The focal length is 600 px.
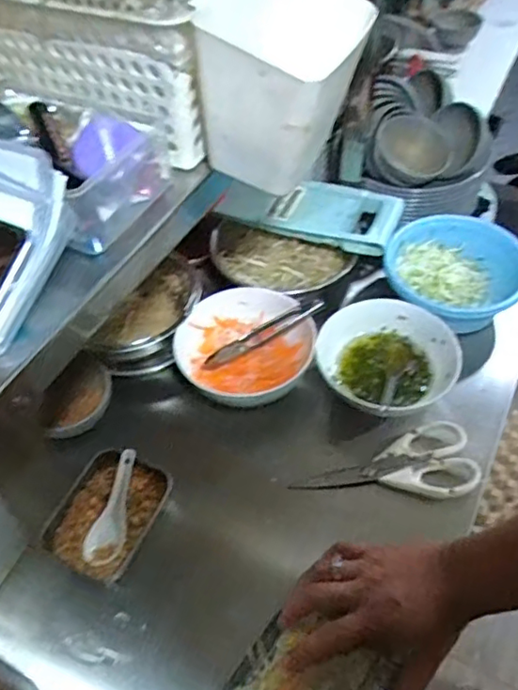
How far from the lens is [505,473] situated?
1545 millimetres

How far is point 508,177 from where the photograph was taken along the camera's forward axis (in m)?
2.45

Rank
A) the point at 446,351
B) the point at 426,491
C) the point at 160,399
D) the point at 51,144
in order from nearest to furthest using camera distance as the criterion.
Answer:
1. the point at 51,144
2. the point at 426,491
3. the point at 446,351
4. the point at 160,399

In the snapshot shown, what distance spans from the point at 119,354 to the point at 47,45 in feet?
1.34

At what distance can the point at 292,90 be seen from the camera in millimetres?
379

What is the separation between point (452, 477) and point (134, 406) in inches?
17.94

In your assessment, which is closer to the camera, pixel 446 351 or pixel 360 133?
pixel 446 351

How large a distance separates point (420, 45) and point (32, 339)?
1.15 metres

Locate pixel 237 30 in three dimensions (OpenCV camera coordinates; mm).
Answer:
(-18, -265, 499)

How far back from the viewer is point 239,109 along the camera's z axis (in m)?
0.41

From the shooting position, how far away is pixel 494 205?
134.2cm

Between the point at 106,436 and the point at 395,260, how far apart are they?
508mm

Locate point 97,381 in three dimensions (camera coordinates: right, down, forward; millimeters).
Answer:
(-209, 47, 776)

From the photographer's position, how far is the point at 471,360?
84.5 cm

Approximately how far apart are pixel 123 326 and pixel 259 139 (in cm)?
47.7

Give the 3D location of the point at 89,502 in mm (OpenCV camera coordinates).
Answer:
(-190, 177, 676)

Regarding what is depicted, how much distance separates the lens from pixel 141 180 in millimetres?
444

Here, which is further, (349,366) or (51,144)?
(349,366)

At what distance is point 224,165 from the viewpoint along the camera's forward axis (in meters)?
0.47

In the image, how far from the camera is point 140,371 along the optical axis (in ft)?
2.63

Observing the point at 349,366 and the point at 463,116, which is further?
the point at 463,116

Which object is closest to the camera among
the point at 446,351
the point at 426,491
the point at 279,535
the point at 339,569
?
the point at 339,569

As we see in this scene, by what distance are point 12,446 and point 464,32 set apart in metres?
1.22
